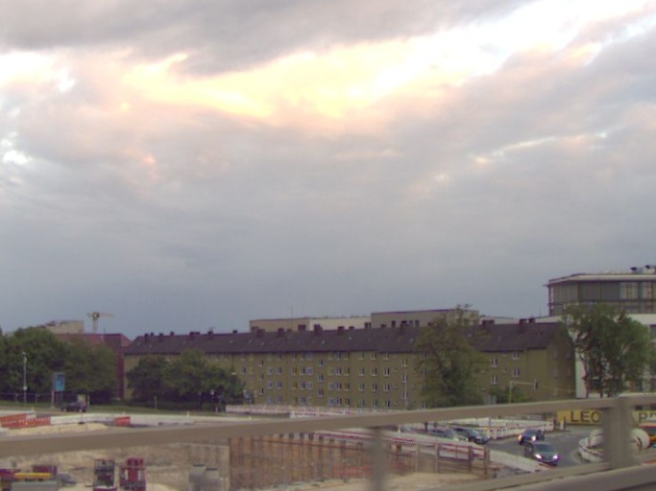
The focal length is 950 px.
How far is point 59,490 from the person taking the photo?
58.7 meters

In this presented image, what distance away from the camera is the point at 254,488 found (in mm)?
74619

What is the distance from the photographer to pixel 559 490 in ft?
233

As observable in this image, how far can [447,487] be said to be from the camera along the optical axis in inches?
3026
